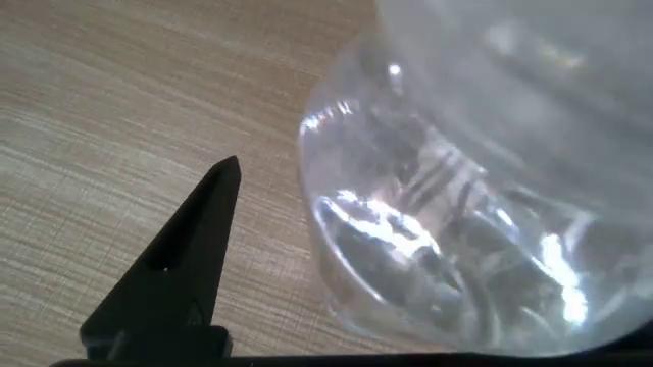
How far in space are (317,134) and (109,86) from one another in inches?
5.62

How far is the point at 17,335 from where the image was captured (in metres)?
0.17

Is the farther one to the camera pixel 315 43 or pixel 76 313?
pixel 315 43

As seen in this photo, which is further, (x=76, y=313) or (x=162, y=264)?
(x=76, y=313)

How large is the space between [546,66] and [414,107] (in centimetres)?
11.9

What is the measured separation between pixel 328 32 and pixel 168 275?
0.23m

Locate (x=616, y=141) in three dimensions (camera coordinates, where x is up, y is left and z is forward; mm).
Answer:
(30, -209, 240)

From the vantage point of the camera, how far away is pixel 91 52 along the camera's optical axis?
228 millimetres

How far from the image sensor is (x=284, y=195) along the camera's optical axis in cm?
20.7

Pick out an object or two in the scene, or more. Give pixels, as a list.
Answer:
- clear bottle (460, 204)

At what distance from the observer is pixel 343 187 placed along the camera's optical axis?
0.21 m

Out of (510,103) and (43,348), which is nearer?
(43,348)

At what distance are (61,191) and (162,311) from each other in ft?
0.57

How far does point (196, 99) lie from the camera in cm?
22.4

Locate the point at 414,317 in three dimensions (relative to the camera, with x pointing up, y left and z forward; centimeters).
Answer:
(-7.5, -4.8, 18.4)

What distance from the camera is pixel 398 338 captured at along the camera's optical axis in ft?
0.60

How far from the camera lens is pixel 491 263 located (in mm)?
194

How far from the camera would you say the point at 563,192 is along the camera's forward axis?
220mm
